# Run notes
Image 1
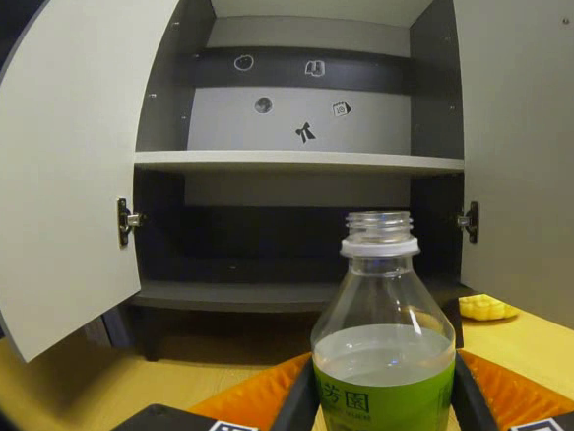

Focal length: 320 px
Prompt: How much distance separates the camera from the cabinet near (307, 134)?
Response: 658 millimeters

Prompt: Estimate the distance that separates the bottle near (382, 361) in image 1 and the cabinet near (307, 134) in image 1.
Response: 615 millimeters

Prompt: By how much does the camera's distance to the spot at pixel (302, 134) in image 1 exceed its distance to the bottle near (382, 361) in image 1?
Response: 559 millimeters

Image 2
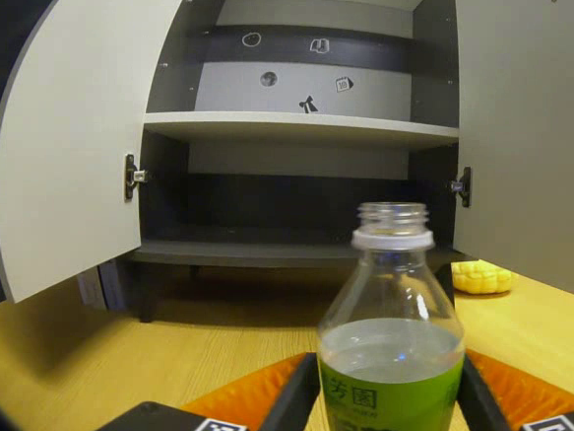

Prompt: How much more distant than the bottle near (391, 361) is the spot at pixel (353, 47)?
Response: 544 millimeters

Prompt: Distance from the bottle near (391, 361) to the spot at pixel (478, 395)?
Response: 37 millimeters

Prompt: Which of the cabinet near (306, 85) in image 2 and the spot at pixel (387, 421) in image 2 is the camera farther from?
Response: the cabinet near (306, 85) in image 2

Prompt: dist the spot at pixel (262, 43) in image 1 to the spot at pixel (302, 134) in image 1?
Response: 276 millimeters

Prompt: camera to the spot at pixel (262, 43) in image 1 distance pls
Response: 641 millimeters

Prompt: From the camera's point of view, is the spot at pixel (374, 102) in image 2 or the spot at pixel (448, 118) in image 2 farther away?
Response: the spot at pixel (374, 102) in image 2

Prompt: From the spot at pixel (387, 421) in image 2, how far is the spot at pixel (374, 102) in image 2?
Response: 702 millimeters

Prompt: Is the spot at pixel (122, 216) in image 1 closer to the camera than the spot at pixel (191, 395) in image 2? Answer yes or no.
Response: no

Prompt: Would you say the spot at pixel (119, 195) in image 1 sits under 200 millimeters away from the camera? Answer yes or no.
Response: no

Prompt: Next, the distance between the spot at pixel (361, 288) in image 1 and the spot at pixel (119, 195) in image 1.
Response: 336 millimeters

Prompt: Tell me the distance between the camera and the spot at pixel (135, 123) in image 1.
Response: 368 millimeters

